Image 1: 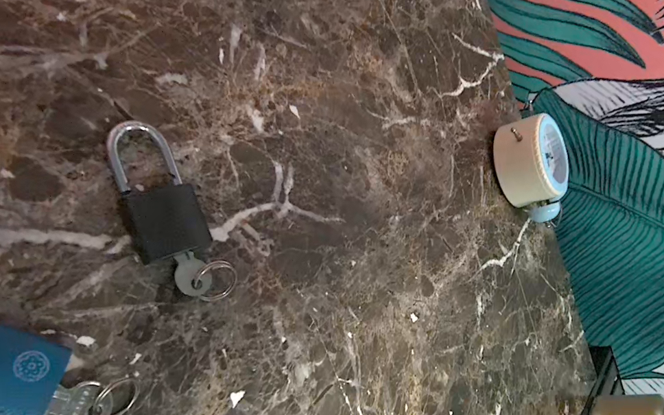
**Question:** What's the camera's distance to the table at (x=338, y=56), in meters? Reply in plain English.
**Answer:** The depth of the table at (x=338, y=56) is 0.350m.

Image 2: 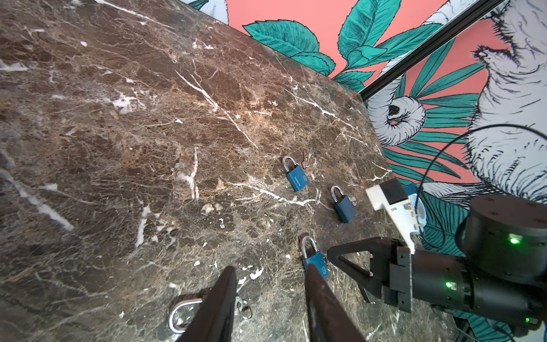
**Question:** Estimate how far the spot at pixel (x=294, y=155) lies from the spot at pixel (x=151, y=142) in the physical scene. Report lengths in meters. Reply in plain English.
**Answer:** The Euclidean distance from the spot at pixel (x=151, y=142) to the spot at pixel (x=294, y=155) measures 0.246m.

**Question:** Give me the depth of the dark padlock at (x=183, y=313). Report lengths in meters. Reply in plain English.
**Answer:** The z-distance from the camera to the dark padlock at (x=183, y=313) is 0.194m.

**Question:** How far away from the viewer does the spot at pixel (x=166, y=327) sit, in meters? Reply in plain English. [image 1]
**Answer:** Along the camera's viewing axis, the spot at pixel (x=166, y=327) is 0.222m out.

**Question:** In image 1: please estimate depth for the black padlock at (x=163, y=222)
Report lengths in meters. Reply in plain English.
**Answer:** Along the camera's viewing axis, the black padlock at (x=163, y=222) is 0.223m out.

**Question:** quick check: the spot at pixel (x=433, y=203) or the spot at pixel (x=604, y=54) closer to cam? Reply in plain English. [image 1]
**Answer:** Measured from the camera, the closer of the spot at pixel (x=433, y=203) and the spot at pixel (x=604, y=54) is the spot at pixel (x=433, y=203).

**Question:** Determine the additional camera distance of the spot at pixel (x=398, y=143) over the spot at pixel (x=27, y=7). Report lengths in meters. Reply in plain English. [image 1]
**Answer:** Behind the spot at pixel (x=27, y=7), at a greater camera distance, sits the spot at pixel (x=398, y=143), by 0.149m.

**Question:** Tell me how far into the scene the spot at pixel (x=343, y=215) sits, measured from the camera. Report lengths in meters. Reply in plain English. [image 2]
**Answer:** The depth at the spot at pixel (x=343, y=215) is 0.381m.

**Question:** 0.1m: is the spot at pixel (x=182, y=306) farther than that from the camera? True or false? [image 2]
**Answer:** true

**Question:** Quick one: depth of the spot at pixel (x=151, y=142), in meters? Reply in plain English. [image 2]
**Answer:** In camera coordinates, the spot at pixel (x=151, y=142) has a depth of 0.239m.

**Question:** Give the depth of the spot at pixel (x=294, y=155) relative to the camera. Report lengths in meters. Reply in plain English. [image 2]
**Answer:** As far as I can tell, the spot at pixel (x=294, y=155) is 0.383m from the camera.

